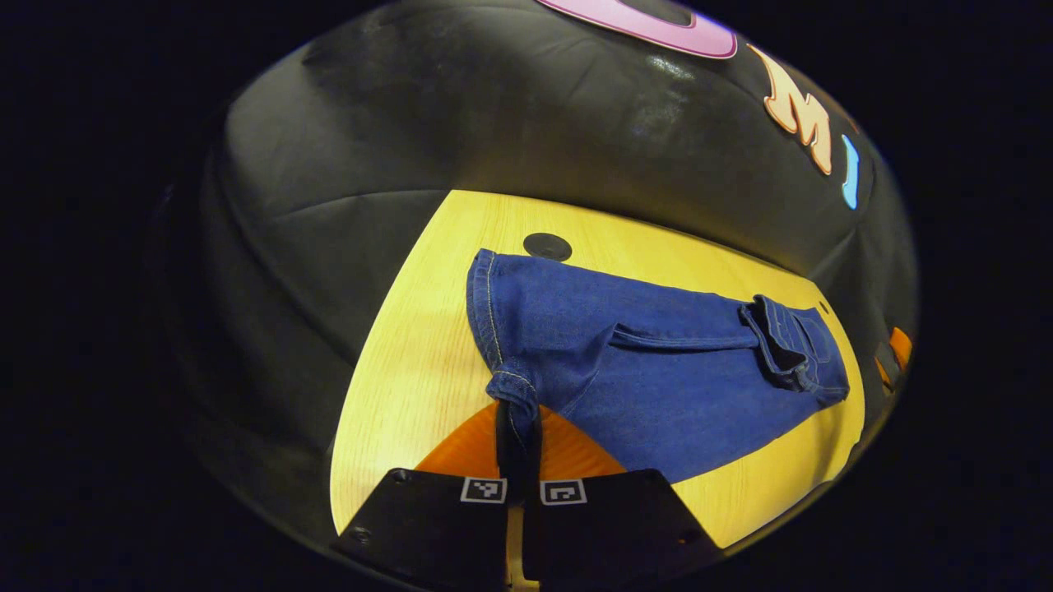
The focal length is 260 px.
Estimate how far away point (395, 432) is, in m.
0.127
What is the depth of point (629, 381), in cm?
16.9
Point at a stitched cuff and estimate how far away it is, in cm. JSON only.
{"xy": [514, 386], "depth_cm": 13.7}
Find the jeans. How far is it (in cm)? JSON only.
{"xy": [658, 370], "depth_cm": 18.0}
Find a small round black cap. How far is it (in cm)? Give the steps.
Pixel: (548, 246)
Edge pixels: (523, 241), (572, 250)
Span in the image = sqrt((572 - 523)**2 + (250 - 241)**2) = 50 px
Real span ~ 5.6 cm
Depth = focal length * real span / span in the image = 260 * 5.6 / 50 = 29.1 cm
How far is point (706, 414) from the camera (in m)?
0.151
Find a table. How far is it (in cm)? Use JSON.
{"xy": [411, 386], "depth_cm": 15.2}
